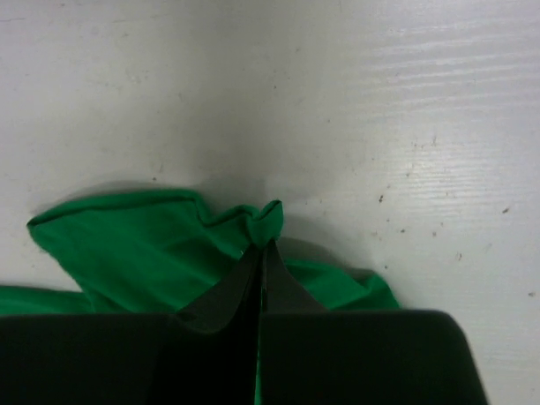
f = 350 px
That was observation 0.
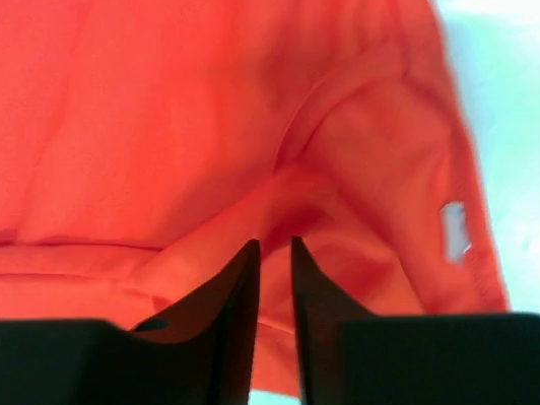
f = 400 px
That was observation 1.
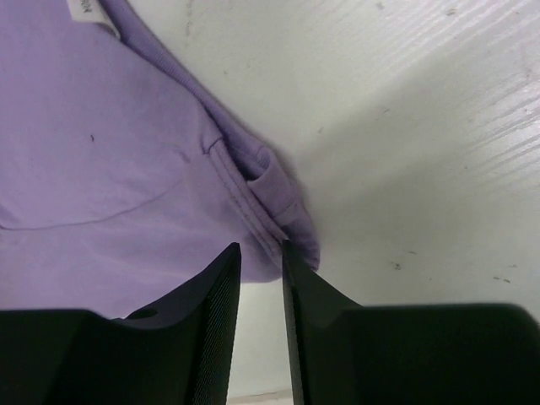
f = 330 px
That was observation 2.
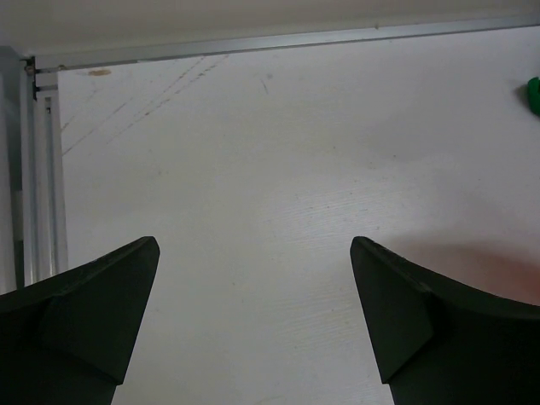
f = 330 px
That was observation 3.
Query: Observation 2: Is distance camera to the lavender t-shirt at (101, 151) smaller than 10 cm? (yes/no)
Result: no
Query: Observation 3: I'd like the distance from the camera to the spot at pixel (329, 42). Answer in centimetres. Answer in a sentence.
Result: The image puts the spot at pixel (329, 42) at a depth of 53.0 cm.
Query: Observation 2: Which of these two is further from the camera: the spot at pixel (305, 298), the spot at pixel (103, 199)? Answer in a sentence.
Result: Between the spot at pixel (305, 298) and the spot at pixel (103, 199), the one lying at greater depth is the spot at pixel (103, 199).
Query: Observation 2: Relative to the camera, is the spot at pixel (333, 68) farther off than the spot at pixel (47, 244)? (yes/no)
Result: no
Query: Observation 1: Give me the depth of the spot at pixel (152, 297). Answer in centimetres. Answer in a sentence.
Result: The distance between the camera and the spot at pixel (152, 297) comes out to 25.5 cm.
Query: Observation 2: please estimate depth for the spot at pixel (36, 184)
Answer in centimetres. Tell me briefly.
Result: The spot at pixel (36, 184) sits 22.1 cm from the camera.
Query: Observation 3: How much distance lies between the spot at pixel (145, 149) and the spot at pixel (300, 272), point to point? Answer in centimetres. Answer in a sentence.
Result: A straight line from the spot at pixel (145, 149) to the spot at pixel (300, 272) would be 26.6 cm long.
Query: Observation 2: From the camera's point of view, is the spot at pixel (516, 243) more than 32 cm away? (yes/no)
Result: no
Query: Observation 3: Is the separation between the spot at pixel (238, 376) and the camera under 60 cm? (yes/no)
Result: yes
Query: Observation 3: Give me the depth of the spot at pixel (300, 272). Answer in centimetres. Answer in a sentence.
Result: The depth at the spot at pixel (300, 272) is 43.6 cm.
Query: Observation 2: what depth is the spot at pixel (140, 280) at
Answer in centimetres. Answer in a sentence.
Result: The spot at pixel (140, 280) lies at roughly 23.6 cm from the camera.
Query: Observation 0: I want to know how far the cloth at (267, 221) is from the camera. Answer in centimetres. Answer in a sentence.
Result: The camera sees the cloth at (267, 221) at a depth of 14.5 cm.
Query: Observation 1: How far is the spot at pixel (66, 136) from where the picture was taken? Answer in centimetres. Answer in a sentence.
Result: Seen from the camera, the spot at pixel (66, 136) lies at a depth of 26.3 cm.
